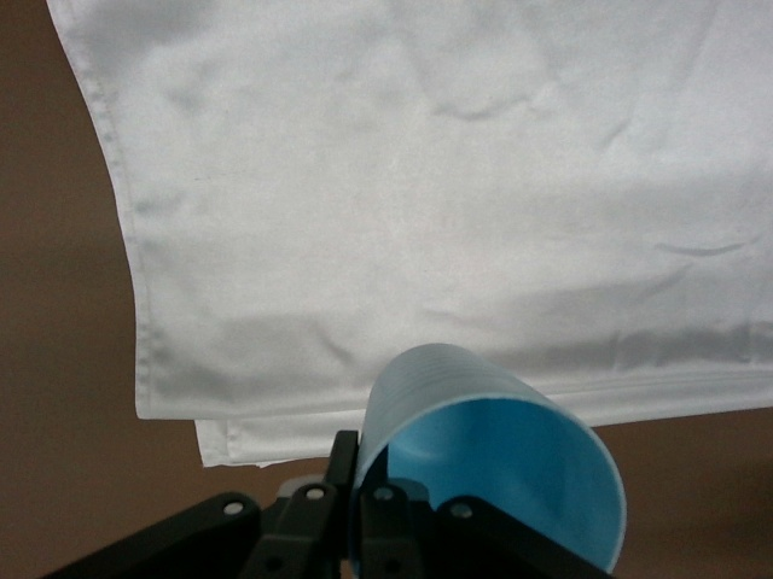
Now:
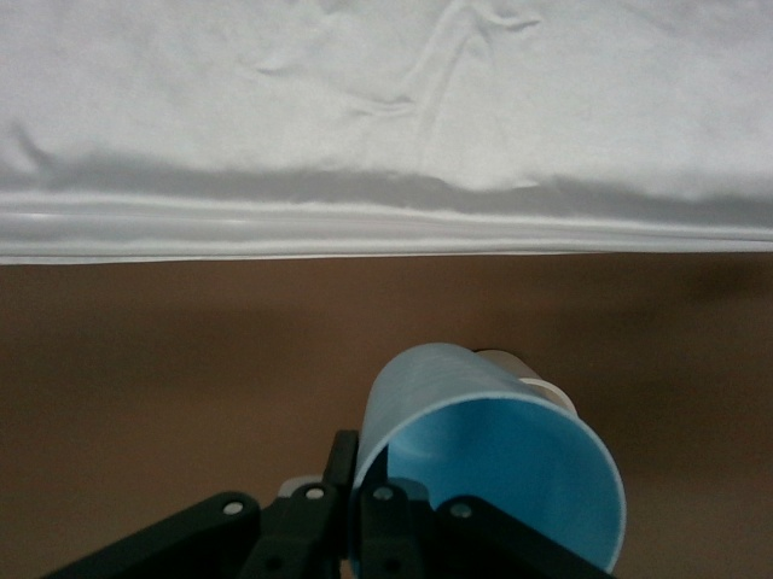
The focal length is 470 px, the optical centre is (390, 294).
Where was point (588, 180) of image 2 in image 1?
out of view
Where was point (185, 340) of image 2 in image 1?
hidden
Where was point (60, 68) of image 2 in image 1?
[358, 260]
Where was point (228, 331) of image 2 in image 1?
hidden
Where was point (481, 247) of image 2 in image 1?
out of view
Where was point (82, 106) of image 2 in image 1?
[380, 295]
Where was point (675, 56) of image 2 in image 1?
out of view
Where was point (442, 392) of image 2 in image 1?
moved
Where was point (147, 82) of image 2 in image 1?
[446, 261]
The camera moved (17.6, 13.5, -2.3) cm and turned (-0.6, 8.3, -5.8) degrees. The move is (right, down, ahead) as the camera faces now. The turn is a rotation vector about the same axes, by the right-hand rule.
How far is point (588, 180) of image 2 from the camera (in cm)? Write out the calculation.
Same point in image 1: out of view, so can't triangulate
Estimated depth ≈ 39.3 cm
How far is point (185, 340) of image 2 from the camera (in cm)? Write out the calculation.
Same point in image 1: hidden, so can't triangulate
Estimated depth ≈ 39.4 cm
